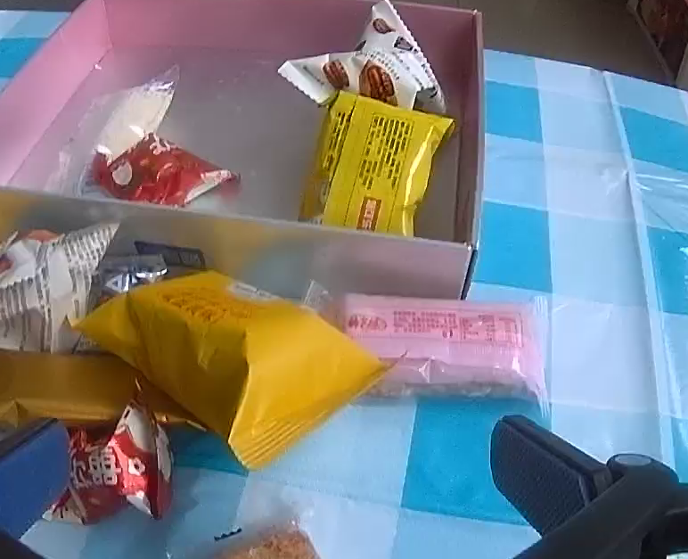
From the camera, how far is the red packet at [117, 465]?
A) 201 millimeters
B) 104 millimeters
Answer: A)
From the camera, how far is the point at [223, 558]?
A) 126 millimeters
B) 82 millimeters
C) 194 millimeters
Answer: C)
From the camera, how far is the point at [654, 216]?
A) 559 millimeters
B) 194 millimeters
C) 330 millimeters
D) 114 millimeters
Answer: C)
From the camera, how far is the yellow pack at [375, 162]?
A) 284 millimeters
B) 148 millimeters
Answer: A)
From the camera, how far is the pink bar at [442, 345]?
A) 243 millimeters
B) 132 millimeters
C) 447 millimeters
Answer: A)
